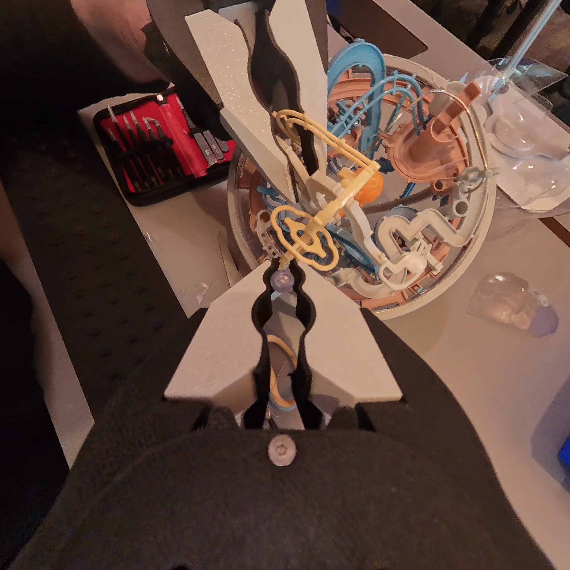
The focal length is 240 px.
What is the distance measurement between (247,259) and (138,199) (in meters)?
0.186

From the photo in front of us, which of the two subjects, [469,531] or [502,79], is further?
[502,79]

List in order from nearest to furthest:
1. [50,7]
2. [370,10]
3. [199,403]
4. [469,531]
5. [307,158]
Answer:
[469,531] < [199,403] < [307,158] < [50,7] < [370,10]

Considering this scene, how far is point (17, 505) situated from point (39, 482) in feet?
0.054

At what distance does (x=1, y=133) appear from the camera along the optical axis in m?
0.282

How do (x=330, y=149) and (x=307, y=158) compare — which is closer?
(x=307, y=158)

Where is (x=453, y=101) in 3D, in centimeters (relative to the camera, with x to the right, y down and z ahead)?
(10.9, -11.9, 15.5)

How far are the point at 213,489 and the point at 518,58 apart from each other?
0.531 m

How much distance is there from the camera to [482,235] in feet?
0.583

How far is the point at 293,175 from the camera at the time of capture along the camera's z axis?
0.484 ft

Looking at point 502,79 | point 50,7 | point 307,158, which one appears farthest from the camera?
point 502,79

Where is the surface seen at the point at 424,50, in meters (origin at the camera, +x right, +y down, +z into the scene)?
(0.236, -0.397, 0.405)

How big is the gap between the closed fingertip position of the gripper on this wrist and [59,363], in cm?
25.2

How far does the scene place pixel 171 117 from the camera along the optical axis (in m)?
0.325

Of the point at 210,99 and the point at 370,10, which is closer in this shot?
the point at 210,99

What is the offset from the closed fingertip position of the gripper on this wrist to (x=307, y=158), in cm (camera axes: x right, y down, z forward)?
(1.4, -6.7, 0.2)

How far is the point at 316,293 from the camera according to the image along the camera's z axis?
0.337ft

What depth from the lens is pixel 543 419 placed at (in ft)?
0.783

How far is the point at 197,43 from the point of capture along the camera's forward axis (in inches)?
4.70

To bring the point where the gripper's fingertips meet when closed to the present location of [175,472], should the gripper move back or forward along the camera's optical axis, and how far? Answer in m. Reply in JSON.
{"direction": "back", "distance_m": 0.106}

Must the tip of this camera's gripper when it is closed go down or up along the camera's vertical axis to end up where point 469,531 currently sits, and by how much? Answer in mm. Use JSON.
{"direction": "down", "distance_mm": 56}

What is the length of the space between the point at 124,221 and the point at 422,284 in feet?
1.023

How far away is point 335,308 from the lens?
0.309ft

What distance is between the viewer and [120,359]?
0.215 m

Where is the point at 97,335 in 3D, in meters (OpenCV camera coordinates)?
(-0.172, 0.046, 0.220)

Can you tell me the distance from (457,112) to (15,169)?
1.408ft

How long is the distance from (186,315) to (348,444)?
235mm
